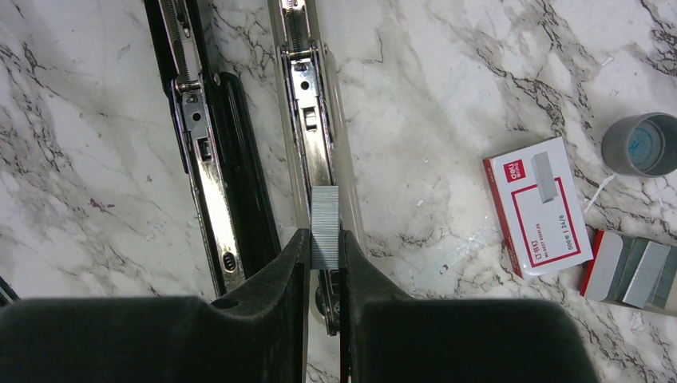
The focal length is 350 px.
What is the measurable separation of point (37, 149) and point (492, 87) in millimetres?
256

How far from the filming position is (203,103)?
0.161 metres

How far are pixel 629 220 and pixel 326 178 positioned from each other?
6.73 inches

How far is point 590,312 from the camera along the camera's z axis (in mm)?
197

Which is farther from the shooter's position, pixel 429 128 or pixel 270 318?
pixel 429 128

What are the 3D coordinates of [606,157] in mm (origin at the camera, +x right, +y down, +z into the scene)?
(143, -19, 185)

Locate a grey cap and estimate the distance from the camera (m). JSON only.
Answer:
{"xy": [640, 144], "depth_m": 0.178}

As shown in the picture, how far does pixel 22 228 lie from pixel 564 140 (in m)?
0.311

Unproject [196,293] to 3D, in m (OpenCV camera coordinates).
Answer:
(-0.084, 0.058, 0.201)

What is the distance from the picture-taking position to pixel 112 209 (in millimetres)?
197

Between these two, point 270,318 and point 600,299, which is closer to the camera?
point 270,318

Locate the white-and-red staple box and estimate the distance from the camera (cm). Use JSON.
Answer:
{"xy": [537, 203], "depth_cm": 18.1}

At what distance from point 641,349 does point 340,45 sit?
243 millimetres

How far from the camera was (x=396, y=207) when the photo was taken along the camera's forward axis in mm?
193

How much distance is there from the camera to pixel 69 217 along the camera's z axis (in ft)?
0.649

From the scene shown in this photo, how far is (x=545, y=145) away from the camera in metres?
0.177

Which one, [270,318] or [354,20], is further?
[354,20]

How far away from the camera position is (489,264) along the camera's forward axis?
0.640 ft

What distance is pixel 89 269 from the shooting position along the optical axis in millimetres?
201
